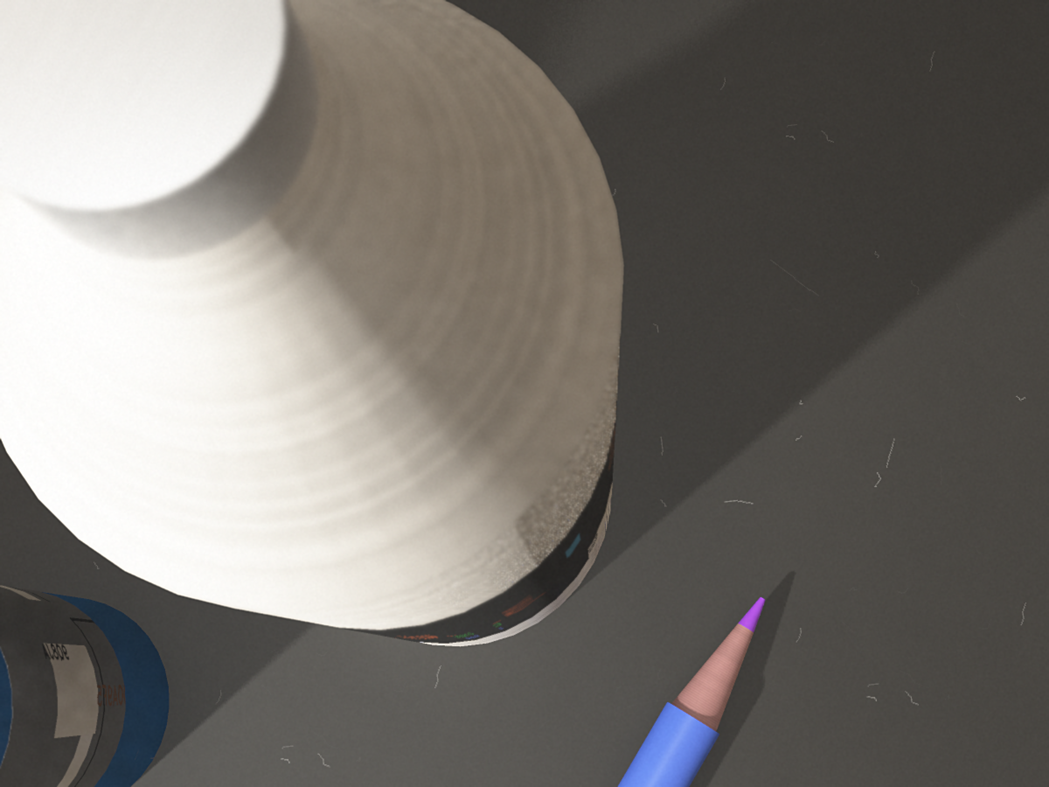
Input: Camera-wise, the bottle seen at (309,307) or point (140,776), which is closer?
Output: bottle seen at (309,307)
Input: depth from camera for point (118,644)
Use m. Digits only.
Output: 0.394
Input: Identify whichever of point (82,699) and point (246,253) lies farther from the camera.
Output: point (82,699)
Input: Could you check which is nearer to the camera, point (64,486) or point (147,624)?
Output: point (64,486)
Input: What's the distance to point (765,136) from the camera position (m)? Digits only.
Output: 0.445
